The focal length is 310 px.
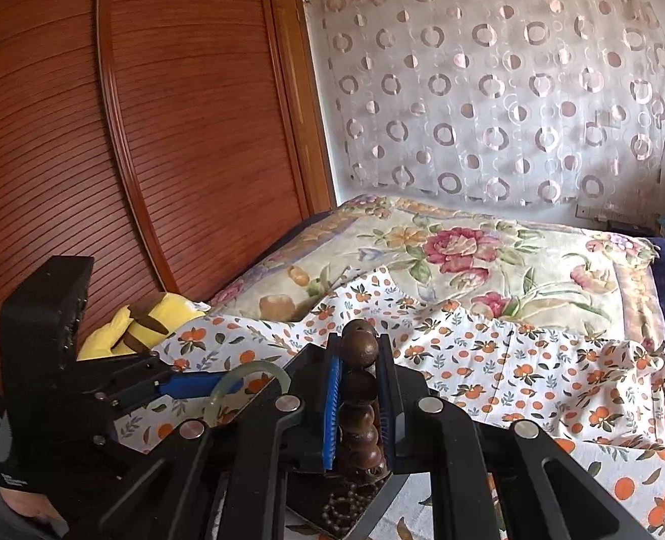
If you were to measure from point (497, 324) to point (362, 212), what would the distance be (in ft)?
2.593

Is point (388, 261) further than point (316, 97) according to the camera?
No

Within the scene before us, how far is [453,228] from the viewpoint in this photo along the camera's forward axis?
1109mm

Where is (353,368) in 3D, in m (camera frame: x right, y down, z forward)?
(0.007, 0.035, 0.107)

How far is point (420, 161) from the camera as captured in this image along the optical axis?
1.901m

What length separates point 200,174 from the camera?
3.025ft

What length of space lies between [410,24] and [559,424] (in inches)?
81.10

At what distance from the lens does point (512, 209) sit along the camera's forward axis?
169.3 cm

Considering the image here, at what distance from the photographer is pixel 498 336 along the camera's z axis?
62.2 centimetres

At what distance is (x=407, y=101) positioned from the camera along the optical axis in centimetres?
173.0

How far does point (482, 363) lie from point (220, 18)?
4.358 ft

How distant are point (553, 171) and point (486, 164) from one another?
431mm

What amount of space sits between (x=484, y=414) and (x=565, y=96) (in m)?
1.725

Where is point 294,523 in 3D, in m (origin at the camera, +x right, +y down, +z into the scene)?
(-0.034, 0.193, 0.178)

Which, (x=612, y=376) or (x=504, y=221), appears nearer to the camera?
(x=612, y=376)

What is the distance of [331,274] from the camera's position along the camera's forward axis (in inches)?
37.78

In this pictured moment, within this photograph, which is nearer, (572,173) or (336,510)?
(336,510)

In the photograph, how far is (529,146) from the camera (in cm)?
144.1

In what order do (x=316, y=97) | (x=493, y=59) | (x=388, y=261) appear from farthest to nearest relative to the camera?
(x=316, y=97) > (x=493, y=59) > (x=388, y=261)

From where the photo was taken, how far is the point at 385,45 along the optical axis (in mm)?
1587

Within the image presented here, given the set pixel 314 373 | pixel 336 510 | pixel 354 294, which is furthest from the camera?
pixel 354 294

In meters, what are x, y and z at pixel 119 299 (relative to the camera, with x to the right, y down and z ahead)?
(-0.648, 0.089, 0.779)

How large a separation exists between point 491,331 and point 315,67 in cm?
212.9
